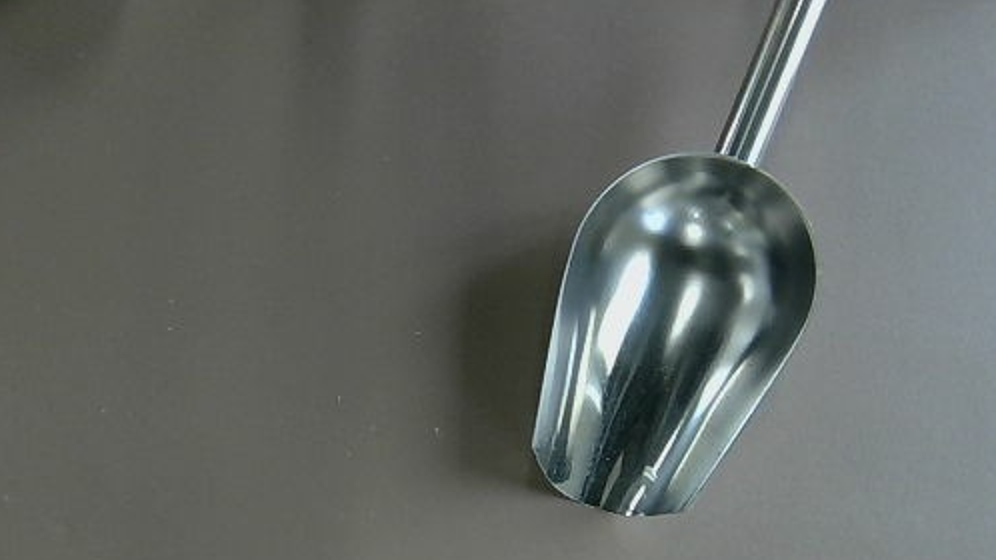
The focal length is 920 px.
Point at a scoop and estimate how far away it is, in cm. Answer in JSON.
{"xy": [687, 287], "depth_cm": 38.8}
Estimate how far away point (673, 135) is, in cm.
41.1
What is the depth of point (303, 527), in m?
0.39
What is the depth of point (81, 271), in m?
0.40
